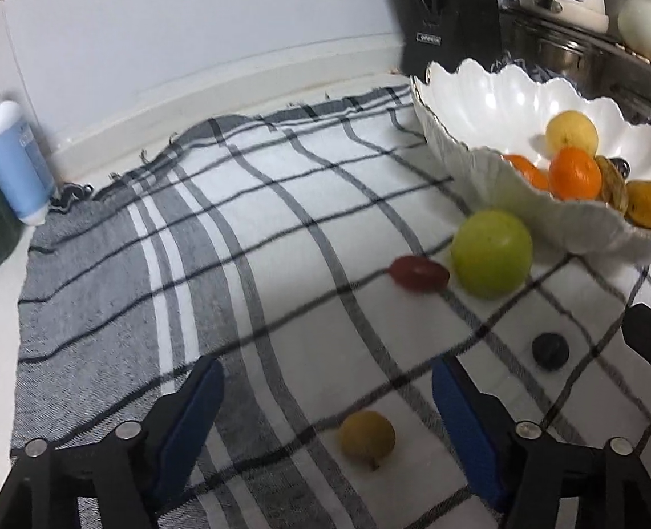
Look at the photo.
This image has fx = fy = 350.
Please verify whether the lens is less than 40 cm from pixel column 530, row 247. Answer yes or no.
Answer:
Yes.
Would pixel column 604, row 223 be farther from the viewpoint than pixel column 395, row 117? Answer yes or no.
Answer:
No.
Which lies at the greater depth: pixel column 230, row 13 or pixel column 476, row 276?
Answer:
Pixel column 230, row 13.
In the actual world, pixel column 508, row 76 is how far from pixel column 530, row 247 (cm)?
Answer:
25.9 cm.
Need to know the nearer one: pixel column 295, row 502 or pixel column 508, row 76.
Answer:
Pixel column 295, row 502.
